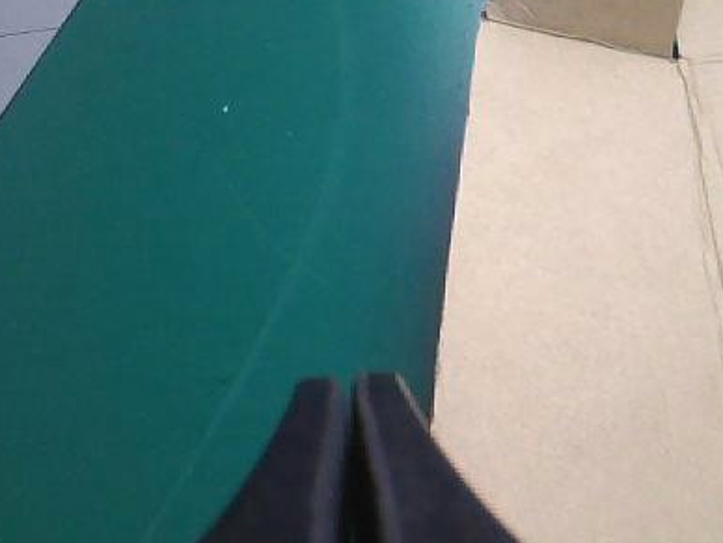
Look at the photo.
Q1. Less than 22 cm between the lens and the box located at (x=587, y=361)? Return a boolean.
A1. false

